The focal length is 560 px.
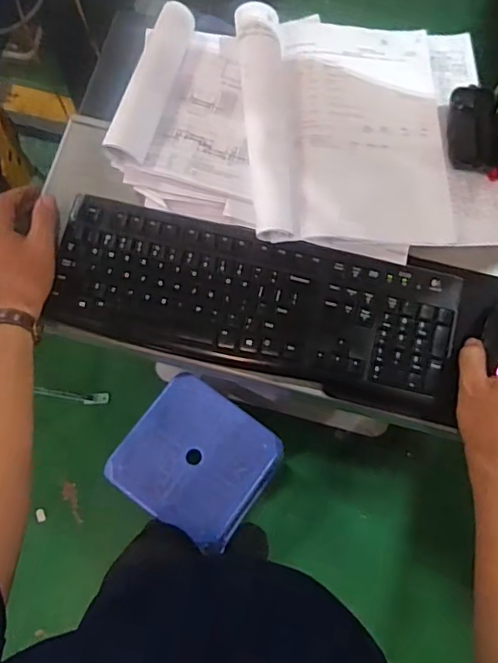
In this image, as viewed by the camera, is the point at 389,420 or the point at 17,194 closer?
the point at 17,194

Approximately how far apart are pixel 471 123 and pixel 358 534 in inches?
46.14

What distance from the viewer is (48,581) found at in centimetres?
157.3

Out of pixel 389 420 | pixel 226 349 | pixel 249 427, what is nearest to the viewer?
pixel 226 349

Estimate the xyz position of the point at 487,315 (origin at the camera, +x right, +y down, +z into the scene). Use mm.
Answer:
(256, -17, 603)

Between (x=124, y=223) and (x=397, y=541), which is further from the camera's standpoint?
(x=397, y=541)

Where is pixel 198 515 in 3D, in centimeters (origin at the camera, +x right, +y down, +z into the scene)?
(-9.5, 34.7, 105.4)

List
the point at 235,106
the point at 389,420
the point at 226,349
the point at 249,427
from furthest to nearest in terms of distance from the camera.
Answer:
the point at 389,420, the point at 249,427, the point at 235,106, the point at 226,349

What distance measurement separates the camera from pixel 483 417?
0.54m

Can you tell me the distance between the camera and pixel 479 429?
0.54m

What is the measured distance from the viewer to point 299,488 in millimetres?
1595

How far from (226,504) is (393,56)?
2.605ft

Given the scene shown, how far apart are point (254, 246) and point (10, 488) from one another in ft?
1.12

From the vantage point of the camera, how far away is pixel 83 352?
1626mm

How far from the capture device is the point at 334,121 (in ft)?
2.14

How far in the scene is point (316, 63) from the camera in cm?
67.4

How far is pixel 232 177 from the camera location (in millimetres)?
636

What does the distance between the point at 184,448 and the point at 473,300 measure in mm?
653

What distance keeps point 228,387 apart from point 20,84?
1377mm

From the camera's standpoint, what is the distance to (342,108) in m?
0.66

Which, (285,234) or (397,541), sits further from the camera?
(397,541)

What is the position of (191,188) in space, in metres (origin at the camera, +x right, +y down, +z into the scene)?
(-0.065, -0.162, 0.631)

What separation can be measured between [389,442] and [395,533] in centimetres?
24.7
